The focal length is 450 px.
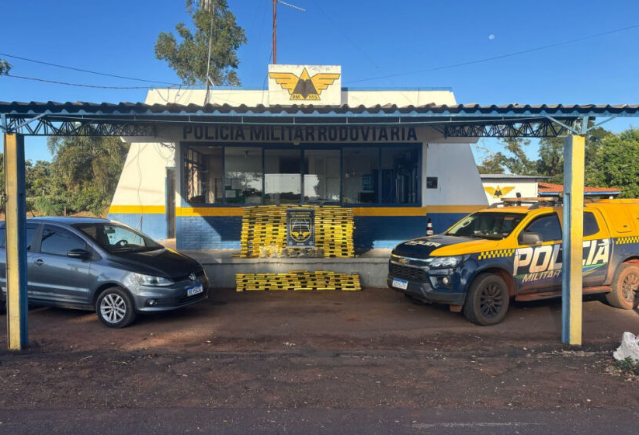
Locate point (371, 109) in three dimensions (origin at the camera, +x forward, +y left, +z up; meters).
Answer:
(7.68, -0.90, 1.87)

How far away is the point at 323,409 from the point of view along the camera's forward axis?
4178mm

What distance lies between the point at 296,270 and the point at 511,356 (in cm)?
536

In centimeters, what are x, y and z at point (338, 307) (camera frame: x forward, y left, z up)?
(843, -35, -171)

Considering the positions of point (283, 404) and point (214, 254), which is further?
point (214, 254)

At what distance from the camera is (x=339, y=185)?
13040 millimetres

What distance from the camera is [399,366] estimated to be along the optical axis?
5.35 metres

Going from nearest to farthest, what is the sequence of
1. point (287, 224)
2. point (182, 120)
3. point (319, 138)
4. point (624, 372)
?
point (624, 372), point (182, 120), point (287, 224), point (319, 138)

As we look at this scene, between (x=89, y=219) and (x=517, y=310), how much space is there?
7.91 metres

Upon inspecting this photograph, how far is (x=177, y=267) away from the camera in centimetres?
729

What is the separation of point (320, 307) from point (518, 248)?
12.0ft

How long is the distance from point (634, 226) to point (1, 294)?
1117 centimetres

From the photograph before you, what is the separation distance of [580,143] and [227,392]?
5617mm

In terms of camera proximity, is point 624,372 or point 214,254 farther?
point 214,254

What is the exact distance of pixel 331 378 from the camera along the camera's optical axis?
4.95 meters

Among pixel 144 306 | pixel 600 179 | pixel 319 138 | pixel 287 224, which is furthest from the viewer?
pixel 600 179

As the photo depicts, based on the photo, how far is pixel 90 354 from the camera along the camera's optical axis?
18.7ft

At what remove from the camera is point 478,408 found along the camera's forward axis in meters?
4.22

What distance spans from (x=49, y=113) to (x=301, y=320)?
5076 millimetres

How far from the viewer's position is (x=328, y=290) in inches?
393

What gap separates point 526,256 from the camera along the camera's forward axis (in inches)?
286

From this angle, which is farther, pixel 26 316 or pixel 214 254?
pixel 214 254

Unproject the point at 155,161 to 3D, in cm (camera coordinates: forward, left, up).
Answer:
(1491, 549, 189)
